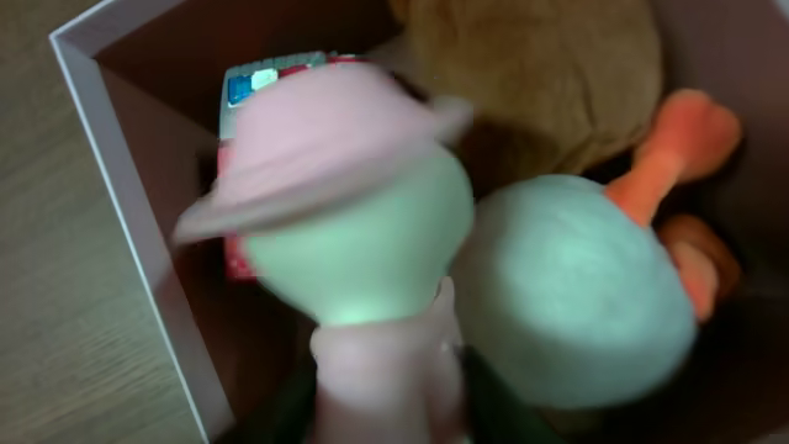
Pushed sideways the short way to the frame's border, which border does the white toy near <567, 290> hit, left or right?
Right
Scanning the photo from top to bottom, which of the white toy near <567, 290> or the brown plush near <530, 74> would you reach first?
The brown plush
Is the strip of image to the left of the brown plush near <530, 74> narrower than the strip to its right?
No
